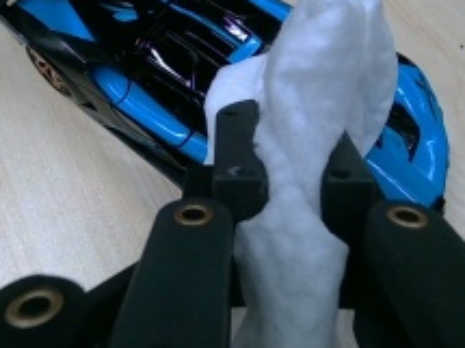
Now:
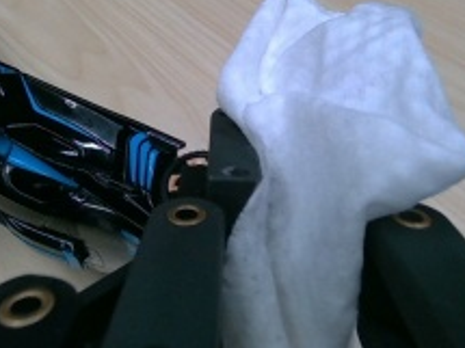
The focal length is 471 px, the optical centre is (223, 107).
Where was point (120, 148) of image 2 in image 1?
moved
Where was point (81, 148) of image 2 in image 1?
moved
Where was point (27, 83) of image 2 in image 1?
moved
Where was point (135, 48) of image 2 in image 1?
out of view
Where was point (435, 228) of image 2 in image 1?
on the gripper
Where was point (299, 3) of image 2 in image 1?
moved
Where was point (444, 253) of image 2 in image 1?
on the gripper
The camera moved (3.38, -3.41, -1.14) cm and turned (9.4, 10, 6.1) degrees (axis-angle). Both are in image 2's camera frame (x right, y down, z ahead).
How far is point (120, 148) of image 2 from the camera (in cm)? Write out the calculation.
In image 1: it moved, so can't triangulate
Depth ≈ 13.2 cm
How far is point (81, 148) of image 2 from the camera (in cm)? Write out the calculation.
In image 1: it moved, so can't triangulate
Depth ≈ 14.2 cm
